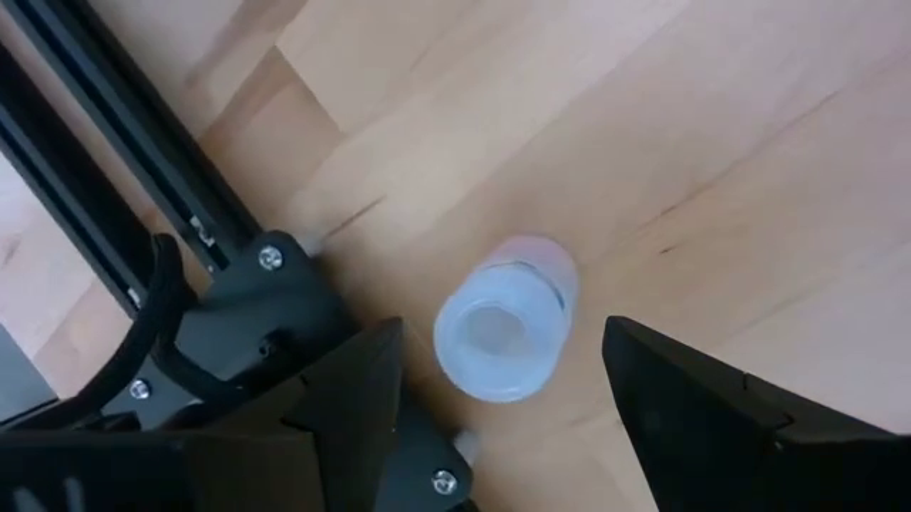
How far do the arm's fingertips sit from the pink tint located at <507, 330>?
Roughly 4 mm.

